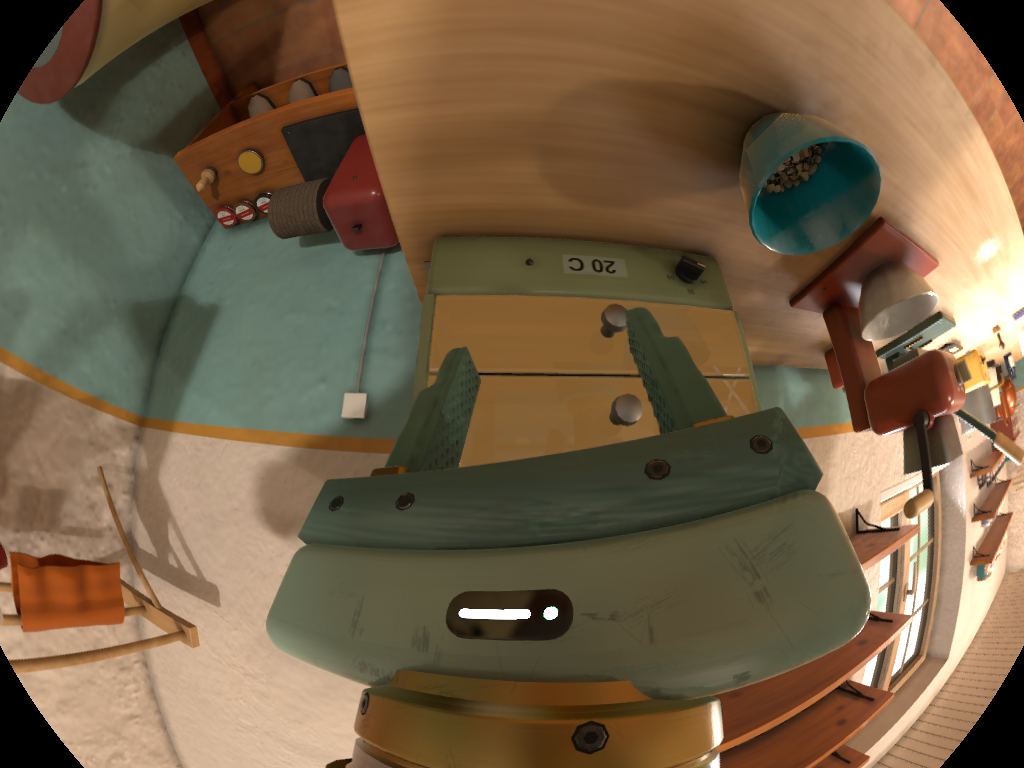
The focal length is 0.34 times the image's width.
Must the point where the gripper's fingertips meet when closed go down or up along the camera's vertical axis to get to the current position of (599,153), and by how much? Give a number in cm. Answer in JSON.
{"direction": "up", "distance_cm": 15.7}

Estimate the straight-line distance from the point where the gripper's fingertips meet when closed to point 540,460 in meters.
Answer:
0.09

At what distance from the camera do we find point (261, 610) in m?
0.41

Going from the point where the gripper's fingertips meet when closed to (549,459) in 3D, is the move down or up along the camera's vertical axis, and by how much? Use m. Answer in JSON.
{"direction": "down", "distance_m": 0.031}

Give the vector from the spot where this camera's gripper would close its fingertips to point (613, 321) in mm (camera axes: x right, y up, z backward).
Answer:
(57, 28, -87)

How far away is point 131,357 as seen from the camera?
46.9 centimetres

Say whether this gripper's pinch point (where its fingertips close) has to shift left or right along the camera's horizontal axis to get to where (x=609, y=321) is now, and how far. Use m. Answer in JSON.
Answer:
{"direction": "right", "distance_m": 0.054}

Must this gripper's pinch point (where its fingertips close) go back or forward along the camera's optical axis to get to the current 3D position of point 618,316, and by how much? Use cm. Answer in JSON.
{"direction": "forward", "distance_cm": 8.7}

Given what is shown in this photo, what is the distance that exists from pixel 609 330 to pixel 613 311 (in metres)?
0.01

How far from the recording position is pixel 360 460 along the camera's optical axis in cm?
52.0

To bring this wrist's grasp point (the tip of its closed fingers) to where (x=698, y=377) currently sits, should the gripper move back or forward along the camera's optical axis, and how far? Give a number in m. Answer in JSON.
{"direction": "back", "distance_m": 0.062}

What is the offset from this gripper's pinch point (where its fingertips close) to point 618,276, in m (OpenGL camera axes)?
(0.080, 0.081, -0.141)

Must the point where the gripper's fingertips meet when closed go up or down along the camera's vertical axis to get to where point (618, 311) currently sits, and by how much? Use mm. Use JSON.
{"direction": "up", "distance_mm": 36}

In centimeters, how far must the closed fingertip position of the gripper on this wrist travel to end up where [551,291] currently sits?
14.9

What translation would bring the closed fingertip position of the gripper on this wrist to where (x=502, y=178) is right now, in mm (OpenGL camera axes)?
(-24, 147, -91)

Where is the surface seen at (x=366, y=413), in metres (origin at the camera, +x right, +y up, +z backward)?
(-0.243, -0.049, -0.543)

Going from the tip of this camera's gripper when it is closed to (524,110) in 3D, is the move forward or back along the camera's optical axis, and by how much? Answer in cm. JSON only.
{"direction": "forward", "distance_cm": 3.2}

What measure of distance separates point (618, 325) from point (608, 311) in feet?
0.04

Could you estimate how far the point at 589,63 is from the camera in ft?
0.48
